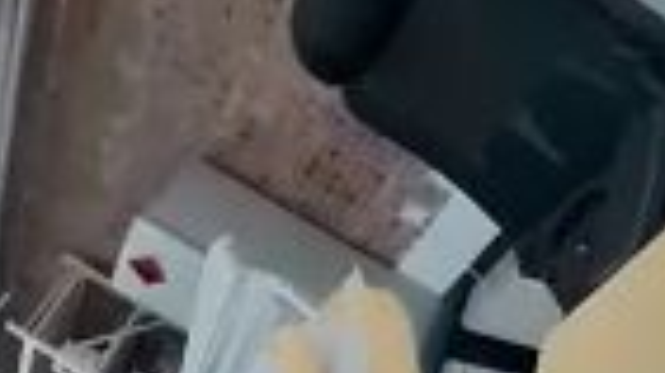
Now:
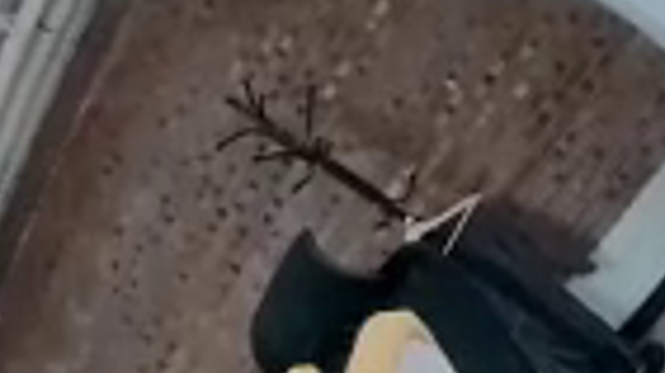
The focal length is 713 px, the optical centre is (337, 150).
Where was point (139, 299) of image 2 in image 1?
[186, 41]
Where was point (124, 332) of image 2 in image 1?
[178, 78]
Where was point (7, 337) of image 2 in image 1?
[64, 101]
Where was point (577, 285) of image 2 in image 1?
out of view
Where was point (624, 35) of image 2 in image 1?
out of view
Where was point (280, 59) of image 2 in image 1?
out of view
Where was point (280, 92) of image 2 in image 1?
out of view
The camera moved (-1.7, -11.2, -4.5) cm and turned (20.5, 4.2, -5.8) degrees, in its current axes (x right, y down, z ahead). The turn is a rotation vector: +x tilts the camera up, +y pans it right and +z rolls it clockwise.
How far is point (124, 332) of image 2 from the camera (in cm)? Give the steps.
Same point in image 1: (178, 78)
Lens distortion: too large to triangulate
Depth ≈ 314.9 cm
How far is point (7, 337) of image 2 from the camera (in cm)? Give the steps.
Same point in image 1: (64, 101)
Lens distortion: too large to triangulate
Depth ≈ 336.5 cm
